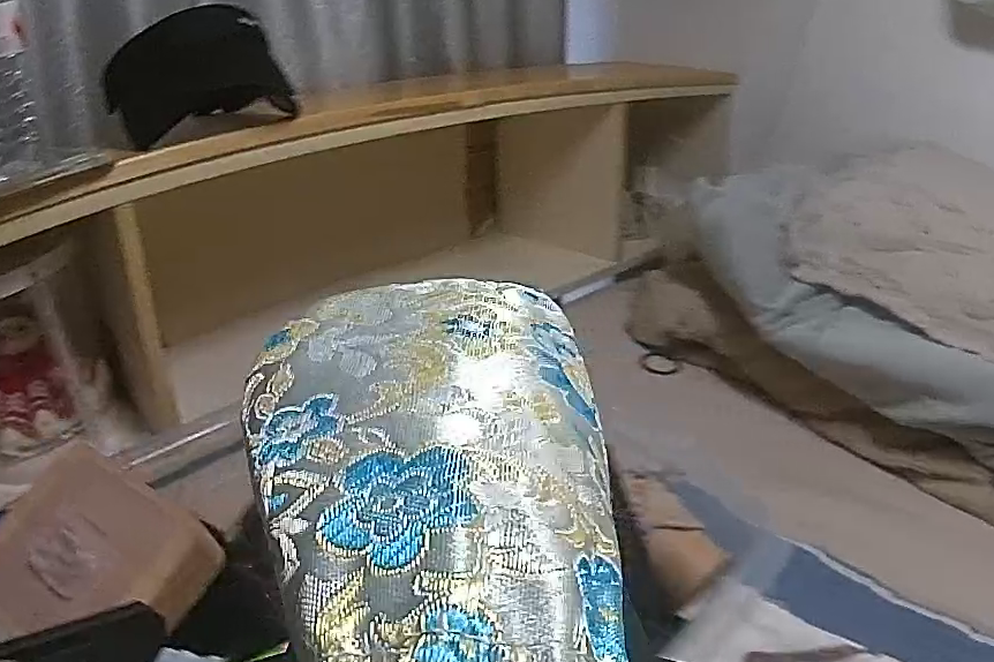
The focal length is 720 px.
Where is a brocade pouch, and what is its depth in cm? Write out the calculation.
Location: (443, 551)
Opposite edges: (285, 615), (619, 557)
Size in pixels = √((619 − 285)² + (615 − 557)²) = 339 px
Physical size ≈ 4.3 cm
Distance from the camera = focal length × physical size / size in pixels = 720 × 4.3 / 339 = 9.1 cm
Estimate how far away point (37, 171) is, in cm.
45.5
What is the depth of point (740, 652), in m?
0.475
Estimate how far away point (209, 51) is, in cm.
54.6
